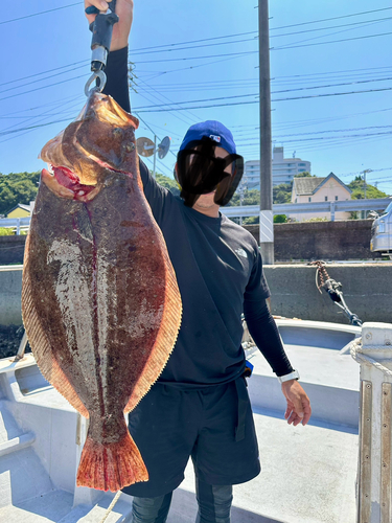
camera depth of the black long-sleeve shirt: 131 centimeters.
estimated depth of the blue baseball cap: 137 centimeters.
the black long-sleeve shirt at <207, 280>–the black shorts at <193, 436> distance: 44 centimeters.
